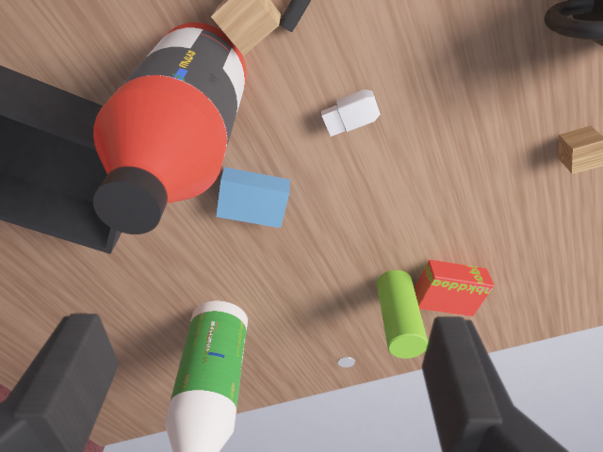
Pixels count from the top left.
The depth of the plug seen at (293, 14) is 30 centimeters.
The camera's distance to the bottle seen at (168, 126) comes out to 22 centimeters.
The cylinder seen at (400, 314) sits 43 centimeters from the camera.
The bin seen at (50, 164) sits deeper in the scene than the block seen at (246, 21), by 10 centimeters.
